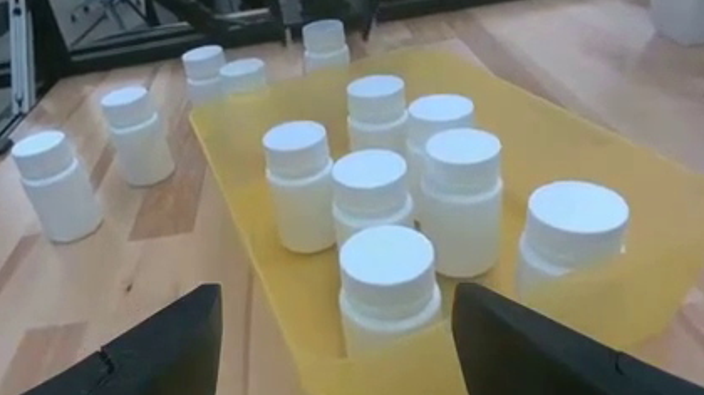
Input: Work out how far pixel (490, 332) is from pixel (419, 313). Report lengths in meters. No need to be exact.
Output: 0.12
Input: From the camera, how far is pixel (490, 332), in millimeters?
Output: 92
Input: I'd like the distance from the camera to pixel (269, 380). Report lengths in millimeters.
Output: 252
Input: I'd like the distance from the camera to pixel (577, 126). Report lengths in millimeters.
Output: 300
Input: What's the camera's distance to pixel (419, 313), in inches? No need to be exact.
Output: 8
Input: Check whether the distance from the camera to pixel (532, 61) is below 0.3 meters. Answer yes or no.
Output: No
